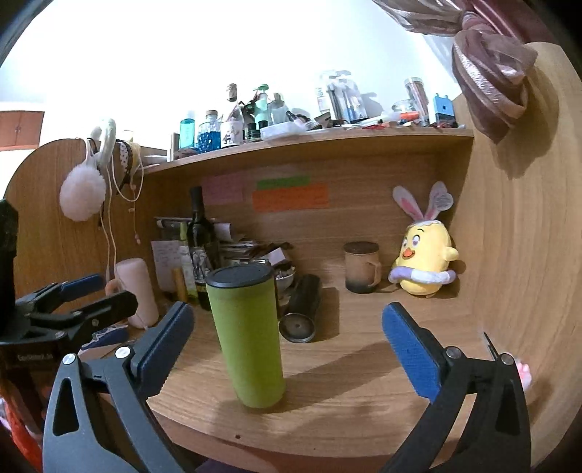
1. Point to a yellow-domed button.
I don't see a yellow-domed button.
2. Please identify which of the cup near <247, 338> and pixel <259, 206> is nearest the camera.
The cup near <247, 338>.
